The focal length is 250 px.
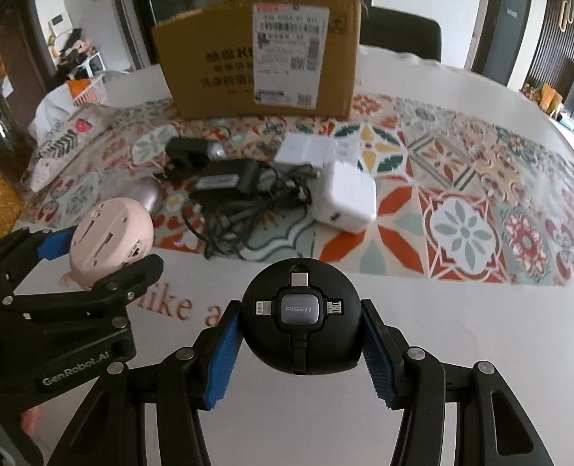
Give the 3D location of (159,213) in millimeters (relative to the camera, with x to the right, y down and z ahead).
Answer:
(-127, -20, 226)

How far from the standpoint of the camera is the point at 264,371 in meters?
0.15

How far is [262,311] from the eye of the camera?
3.99 inches

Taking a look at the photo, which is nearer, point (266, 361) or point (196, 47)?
point (266, 361)

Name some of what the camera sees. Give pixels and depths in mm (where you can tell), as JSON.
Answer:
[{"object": "counter", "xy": [438, 347], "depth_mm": 141}, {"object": "black PISEN cable puck", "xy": [300, 315]}, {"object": "patterned cloth", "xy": [479, 214], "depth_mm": 196}]

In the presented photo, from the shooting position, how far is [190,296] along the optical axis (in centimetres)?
17.8

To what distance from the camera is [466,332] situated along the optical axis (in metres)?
0.14

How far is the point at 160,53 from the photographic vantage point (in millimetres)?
220

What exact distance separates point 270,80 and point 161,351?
28.5 cm

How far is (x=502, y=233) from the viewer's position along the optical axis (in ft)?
0.60

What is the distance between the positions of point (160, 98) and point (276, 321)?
480mm

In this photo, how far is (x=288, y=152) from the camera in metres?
0.23

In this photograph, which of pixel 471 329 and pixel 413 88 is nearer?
pixel 471 329

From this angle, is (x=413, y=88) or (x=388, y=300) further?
(x=413, y=88)

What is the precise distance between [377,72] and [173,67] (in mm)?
350

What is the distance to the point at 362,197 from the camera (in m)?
0.18

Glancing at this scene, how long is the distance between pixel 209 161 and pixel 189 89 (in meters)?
0.13

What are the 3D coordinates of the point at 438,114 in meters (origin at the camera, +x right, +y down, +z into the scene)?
(0.222, -0.179, 0.292)
